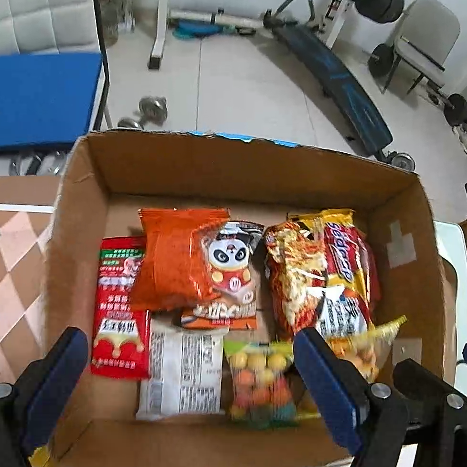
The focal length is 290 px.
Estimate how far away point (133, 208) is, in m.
0.314
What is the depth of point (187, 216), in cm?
25.3
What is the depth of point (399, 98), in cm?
152.2
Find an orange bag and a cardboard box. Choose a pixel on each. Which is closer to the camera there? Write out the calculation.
Orange bag: pixel (172, 278), depth ≈ 23.2 cm
Cardboard box: pixel (119, 172), depth ≈ 27.3 cm
Compare the depths: 23.2 < 27.3
Closer: orange bag
